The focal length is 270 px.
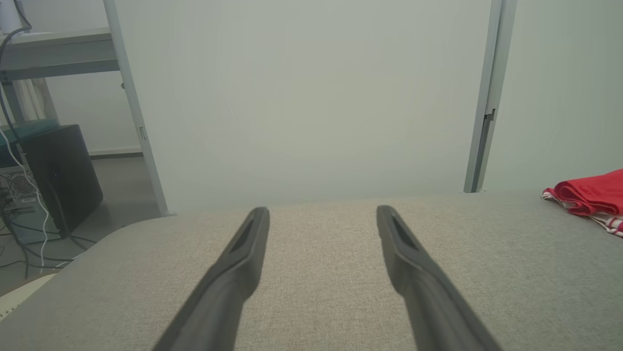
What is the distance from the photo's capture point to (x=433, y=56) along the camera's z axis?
75.3 cm

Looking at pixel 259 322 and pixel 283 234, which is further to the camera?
pixel 283 234

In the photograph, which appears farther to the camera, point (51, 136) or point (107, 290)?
point (51, 136)

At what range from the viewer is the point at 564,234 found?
365mm

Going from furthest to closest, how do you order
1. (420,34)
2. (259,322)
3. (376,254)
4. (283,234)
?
(420,34) → (283,234) → (376,254) → (259,322)

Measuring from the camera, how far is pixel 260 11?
71.1cm

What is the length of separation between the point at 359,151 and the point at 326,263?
1.736 ft

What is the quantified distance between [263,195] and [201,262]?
49.0 centimetres

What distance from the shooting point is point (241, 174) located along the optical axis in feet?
2.759

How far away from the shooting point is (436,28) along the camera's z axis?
0.732 metres

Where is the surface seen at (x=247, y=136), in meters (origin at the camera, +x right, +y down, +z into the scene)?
(-0.185, -0.112, 0.807)

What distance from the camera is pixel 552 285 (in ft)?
0.905

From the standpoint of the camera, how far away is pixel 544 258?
31.7cm

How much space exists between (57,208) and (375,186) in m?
1.340

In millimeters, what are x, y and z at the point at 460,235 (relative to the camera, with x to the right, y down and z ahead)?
(220, 89, 383)

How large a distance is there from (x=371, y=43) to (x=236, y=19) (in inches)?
13.91

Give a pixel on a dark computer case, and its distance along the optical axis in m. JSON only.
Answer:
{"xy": [63, 171], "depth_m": 1.194}

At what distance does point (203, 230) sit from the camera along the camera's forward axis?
1.537ft
